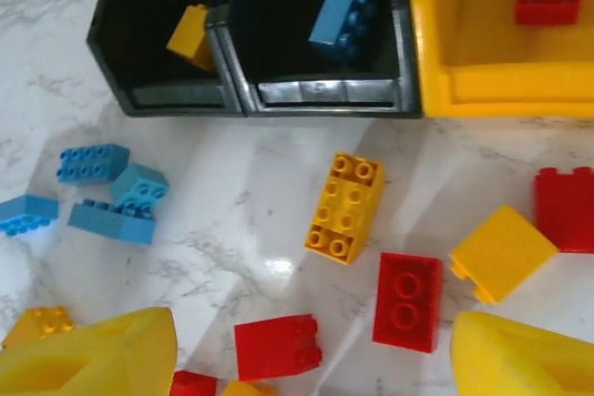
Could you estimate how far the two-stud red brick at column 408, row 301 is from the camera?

Looks like 23.4 centimetres.

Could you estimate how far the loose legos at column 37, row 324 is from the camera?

Looks like 33.6 centimetres.

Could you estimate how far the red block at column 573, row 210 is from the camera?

Looks like 21.4 centimetres.

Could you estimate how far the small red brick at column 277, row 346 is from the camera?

Looks like 24.6 centimetres.

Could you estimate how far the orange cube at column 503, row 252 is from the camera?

Looks like 20.9 centimetres.

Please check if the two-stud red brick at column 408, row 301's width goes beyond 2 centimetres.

Yes.

